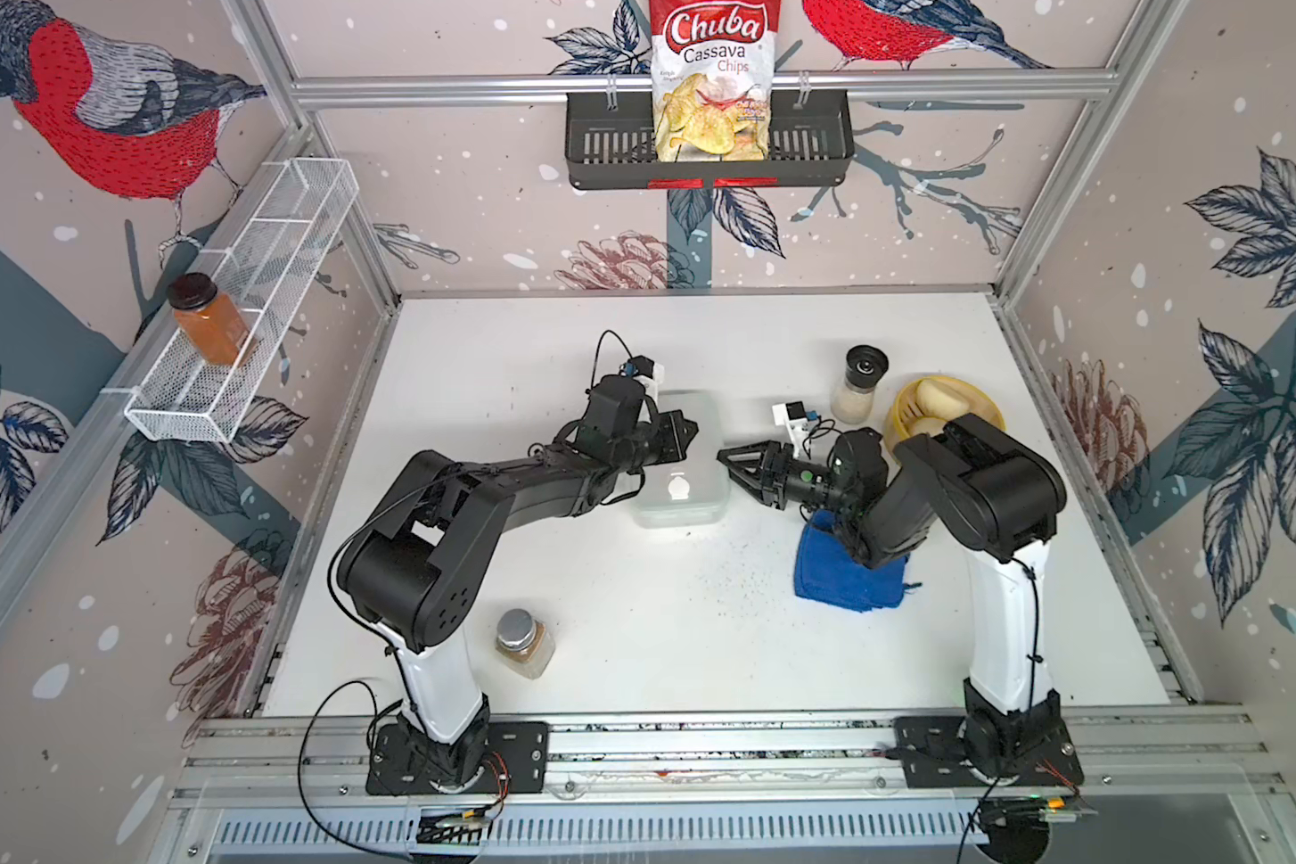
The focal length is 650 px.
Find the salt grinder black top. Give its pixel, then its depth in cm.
(866, 366), 97.7 cm
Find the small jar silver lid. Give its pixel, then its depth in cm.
(517, 629), 74.0 cm
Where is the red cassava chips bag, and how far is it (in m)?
(712, 34), 0.865 m
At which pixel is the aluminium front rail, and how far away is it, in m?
(323, 755), 0.761 m
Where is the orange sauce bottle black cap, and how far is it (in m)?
(208, 321), 0.673 m
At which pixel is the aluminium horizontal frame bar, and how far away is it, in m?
(307, 89), 0.942 m
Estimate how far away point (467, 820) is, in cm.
71.4
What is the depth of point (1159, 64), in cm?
89.7
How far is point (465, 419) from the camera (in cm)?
105.5
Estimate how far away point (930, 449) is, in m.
0.623
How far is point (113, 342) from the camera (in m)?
0.673
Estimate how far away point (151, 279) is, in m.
0.724
